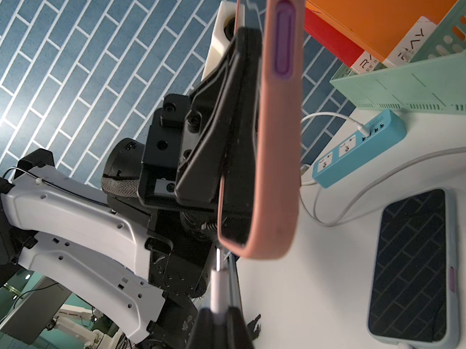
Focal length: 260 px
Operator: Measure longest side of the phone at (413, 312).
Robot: 14.4 cm
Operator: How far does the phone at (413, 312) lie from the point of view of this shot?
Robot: 22.2 cm
